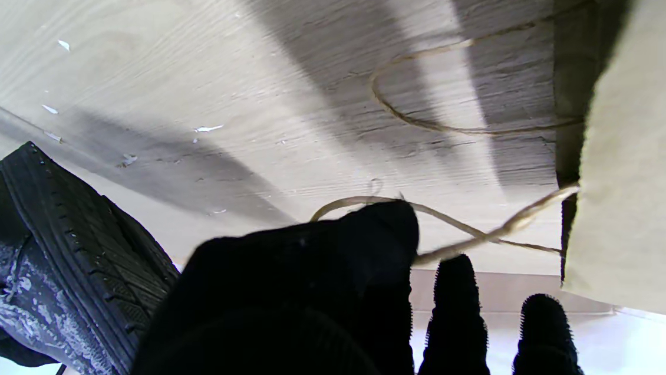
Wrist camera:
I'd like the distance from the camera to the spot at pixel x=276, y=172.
about 12.3 in
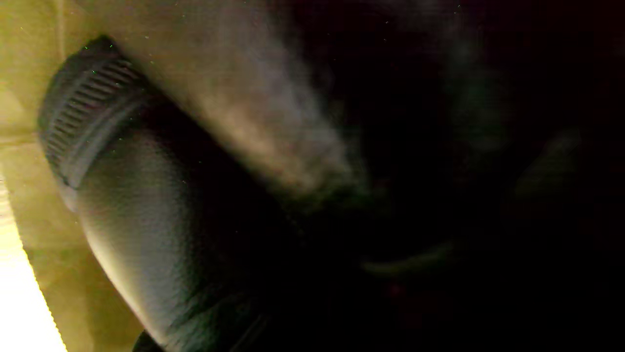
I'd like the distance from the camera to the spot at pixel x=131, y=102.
about 2.6 in
